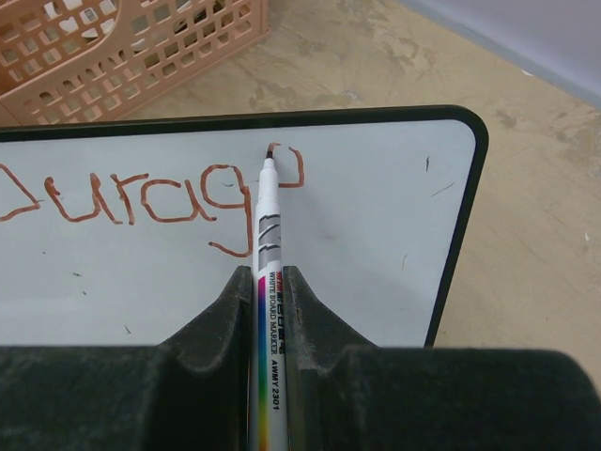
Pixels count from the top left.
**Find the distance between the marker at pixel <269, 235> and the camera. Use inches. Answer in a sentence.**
I'd say 6 in.

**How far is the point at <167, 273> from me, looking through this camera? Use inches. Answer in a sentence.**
The point at <167, 273> sits about 8 in away.

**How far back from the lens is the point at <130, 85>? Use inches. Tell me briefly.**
About 14 in.

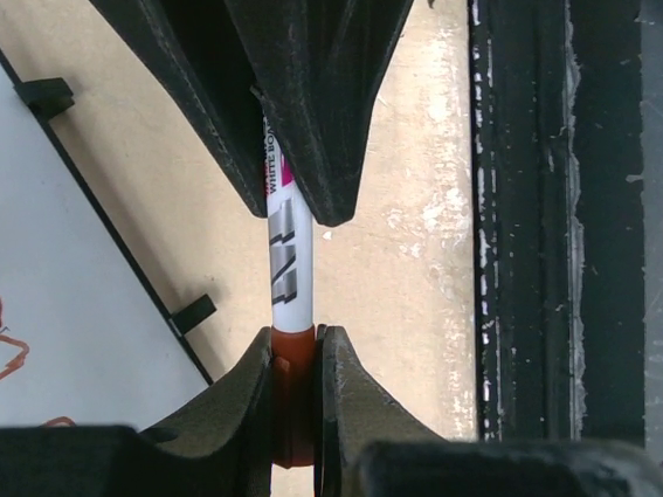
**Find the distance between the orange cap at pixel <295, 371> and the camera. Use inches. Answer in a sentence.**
I'd say 5 in.

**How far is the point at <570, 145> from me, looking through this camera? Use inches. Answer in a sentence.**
The point at <570, 145> sits about 13 in away.

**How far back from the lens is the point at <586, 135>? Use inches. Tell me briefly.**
About 13 in.

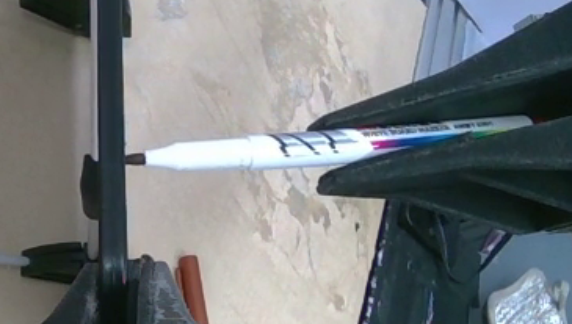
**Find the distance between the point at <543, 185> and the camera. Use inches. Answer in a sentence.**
I'd say 8 in.

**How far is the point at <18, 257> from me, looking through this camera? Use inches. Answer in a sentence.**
The point at <18, 257> sits about 12 in away.

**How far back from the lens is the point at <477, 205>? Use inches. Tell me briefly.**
About 9 in.

